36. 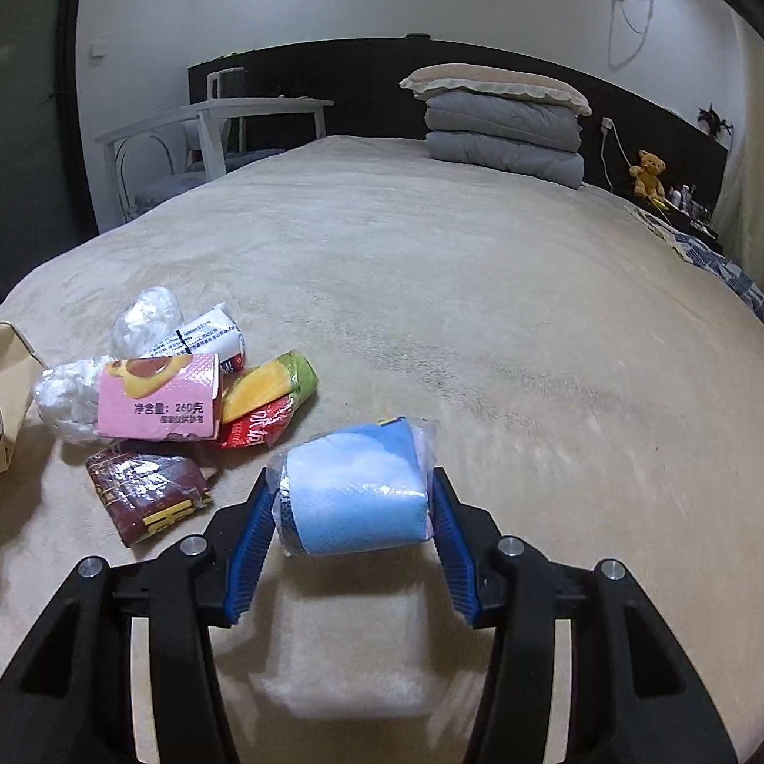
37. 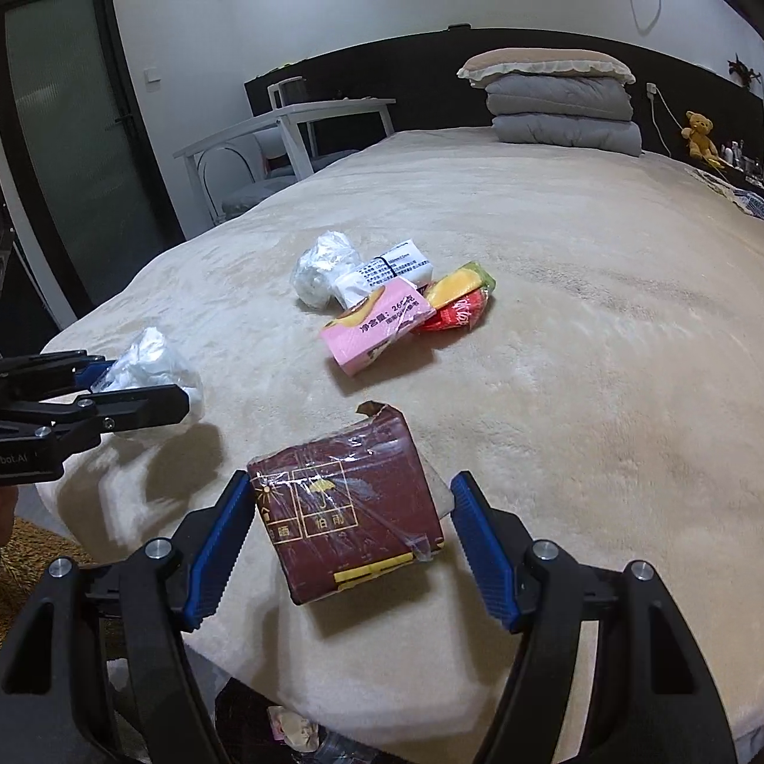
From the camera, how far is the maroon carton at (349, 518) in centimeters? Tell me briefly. From the lens, the maroon carton at (349, 518) is about 10.1 centimetres away.
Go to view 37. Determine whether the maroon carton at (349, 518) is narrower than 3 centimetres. no
